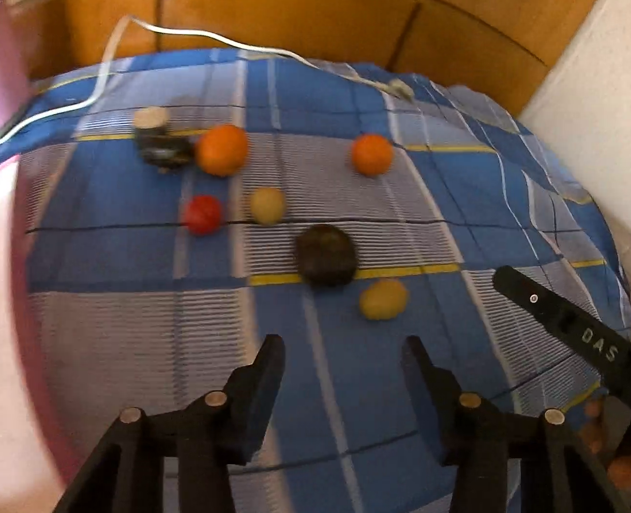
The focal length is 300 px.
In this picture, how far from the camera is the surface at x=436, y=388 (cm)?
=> 7.2 cm.
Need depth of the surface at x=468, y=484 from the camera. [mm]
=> Roughly 39 mm.
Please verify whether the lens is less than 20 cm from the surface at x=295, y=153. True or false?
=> false
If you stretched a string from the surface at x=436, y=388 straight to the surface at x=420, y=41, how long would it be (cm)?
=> My estimate is 53.8 cm.
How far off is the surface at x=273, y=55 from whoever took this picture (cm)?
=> About 32.8 cm.
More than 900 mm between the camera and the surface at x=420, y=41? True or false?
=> false
